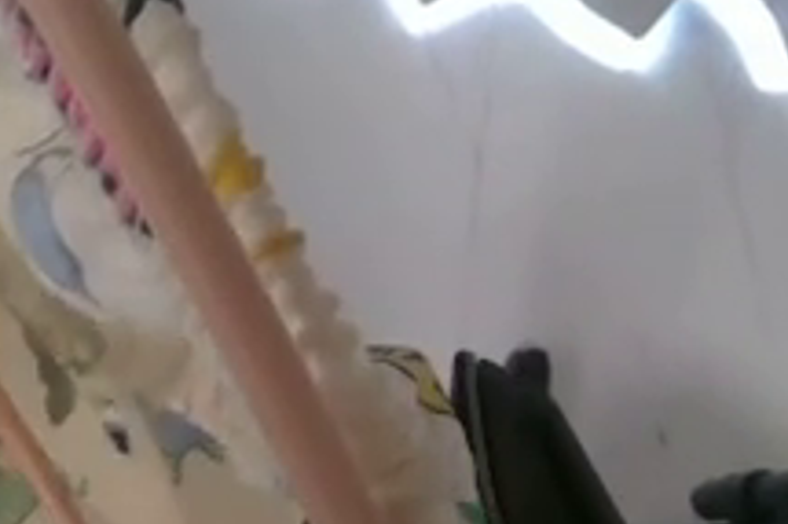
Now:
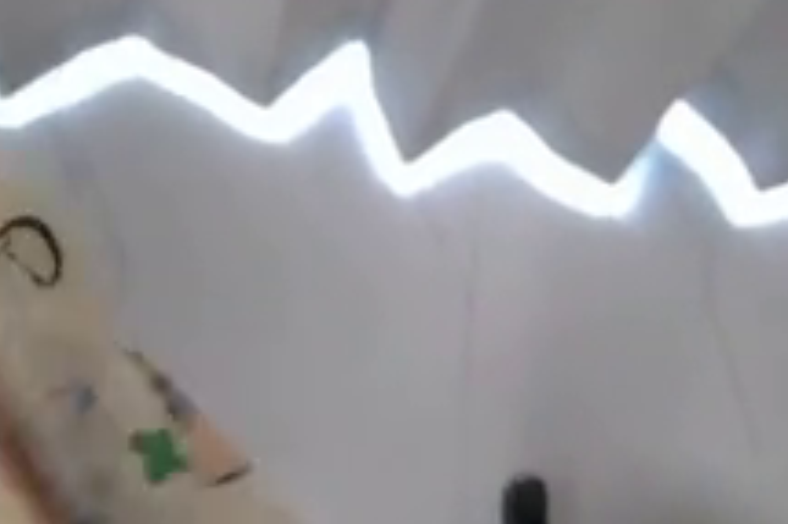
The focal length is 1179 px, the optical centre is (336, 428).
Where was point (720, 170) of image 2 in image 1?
[751, 31]
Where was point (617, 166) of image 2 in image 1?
[645, 20]
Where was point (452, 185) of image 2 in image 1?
[468, 27]
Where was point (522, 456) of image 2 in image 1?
[526, 325]
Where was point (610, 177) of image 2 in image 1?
[636, 31]
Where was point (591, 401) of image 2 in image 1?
[601, 272]
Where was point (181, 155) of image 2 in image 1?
out of view
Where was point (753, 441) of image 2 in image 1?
[764, 321]
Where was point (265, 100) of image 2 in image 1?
out of view
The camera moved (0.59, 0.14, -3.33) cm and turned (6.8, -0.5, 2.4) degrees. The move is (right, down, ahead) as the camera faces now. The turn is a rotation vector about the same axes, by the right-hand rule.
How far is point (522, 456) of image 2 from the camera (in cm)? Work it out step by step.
Match in image 1: (526, 325)
Lens distortion: small
Corrected for the turn = (526, 325) rotated by (-6.8, 0.5, -2.4) degrees = (534, 457)
Parallax in x = 534 - 522 = 12 px
Pixels from centre = 534 - 336 = 198 px
Depth = (focal length · move right - pixels from centre · move ahead) / parallax = (1179 · 0.59 - 198 · (-3.33)) / 12 = (695.61 - (-659.34)) / 12 = 1354.95 / 12 = 112.9 cm
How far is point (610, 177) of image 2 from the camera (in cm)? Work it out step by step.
Match in image 1: (636, 31)
Lens distortion: small
Corrected for the turn = (636, 31) rotated by (-6.8, 0.5, -2.4) degrees = (624, 169)
Parallax in x = 624 - 610 = 14 px
Pixels from centre = 624 - 336 = 288 px
Depth = (focal length · move right - pixels from centre · move ahead) / parallax = (1179 · 0.59 - 288 · (-3.33)) / 14 = (695.61 - (-959.04)) / 14 = 1654.65 / 14 = 118.2 cm
